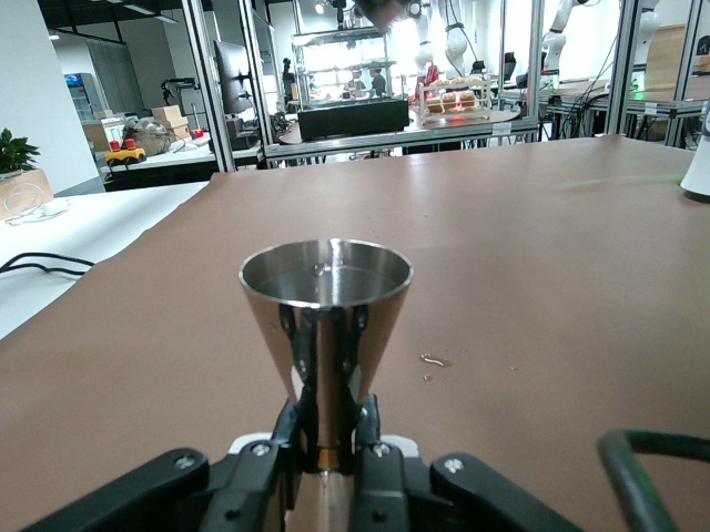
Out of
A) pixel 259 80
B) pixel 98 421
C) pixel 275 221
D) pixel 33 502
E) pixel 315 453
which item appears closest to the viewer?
pixel 315 453

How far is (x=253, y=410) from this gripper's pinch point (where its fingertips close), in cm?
18.8

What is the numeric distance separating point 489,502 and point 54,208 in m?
1.357

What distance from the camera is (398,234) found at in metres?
0.668

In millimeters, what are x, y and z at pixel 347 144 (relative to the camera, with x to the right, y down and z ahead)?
(-45, -538, 1833)

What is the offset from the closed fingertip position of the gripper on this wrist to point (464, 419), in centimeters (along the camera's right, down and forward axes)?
(8.5, 4.3, 13.8)

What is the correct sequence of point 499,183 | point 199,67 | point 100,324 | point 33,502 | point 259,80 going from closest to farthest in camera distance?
point 33,502, point 100,324, point 499,183, point 199,67, point 259,80

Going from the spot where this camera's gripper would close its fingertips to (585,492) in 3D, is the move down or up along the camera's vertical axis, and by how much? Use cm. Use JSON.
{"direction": "down", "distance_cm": 6.4}

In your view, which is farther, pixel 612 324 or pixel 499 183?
pixel 499 183

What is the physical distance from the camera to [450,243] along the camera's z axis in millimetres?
611

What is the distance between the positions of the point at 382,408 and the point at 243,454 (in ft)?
0.708

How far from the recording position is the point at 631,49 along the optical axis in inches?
46.35

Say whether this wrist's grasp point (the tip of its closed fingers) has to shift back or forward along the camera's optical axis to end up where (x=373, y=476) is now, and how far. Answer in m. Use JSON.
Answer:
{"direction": "back", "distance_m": 0.058}

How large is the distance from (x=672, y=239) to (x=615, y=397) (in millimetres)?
350

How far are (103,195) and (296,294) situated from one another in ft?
4.491

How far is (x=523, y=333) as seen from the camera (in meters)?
0.390

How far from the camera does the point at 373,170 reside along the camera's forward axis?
115.4cm

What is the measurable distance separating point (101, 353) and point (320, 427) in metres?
0.401

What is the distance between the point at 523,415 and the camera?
30.0 centimetres

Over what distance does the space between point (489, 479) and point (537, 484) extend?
0.177 m

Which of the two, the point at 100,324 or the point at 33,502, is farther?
the point at 100,324

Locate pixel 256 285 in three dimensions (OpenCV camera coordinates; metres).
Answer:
(-0.027, 0.004, 0.115)

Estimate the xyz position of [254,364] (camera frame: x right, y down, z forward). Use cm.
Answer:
(-9.4, 8.4, 38.8)

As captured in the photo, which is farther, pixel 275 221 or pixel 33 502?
pixel 275 221

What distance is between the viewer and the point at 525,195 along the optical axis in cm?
79.0

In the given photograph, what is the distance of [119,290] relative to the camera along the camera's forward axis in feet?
1.889

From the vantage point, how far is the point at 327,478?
5.17 inches
